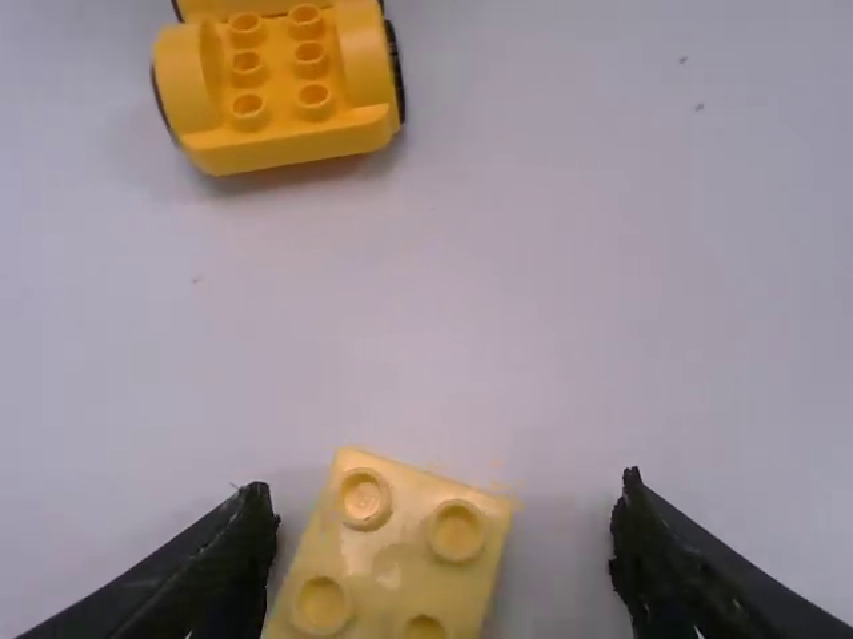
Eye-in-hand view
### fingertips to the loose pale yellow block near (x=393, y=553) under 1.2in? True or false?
true

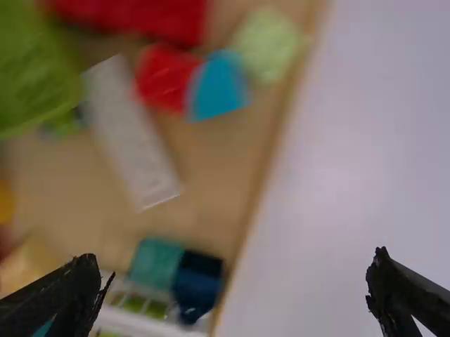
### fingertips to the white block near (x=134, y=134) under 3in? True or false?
false

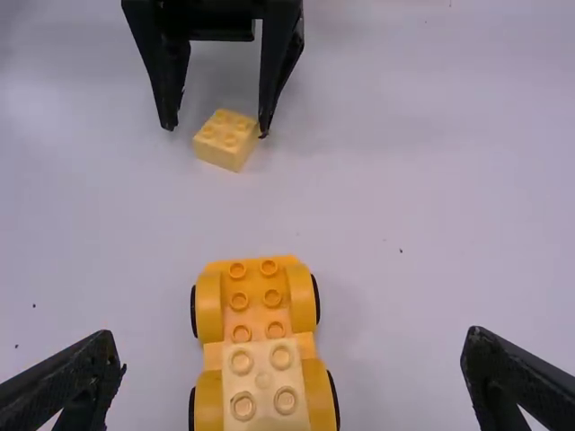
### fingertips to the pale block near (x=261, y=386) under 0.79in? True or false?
false

